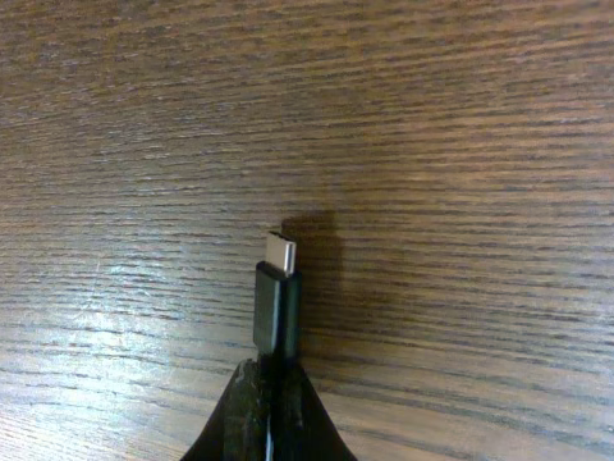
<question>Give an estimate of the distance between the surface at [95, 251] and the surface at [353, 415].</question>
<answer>0.077 meters.</answer>
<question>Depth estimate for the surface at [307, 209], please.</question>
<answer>0.085 meters.</answer>
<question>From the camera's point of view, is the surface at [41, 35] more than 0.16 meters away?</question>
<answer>No.</answer>
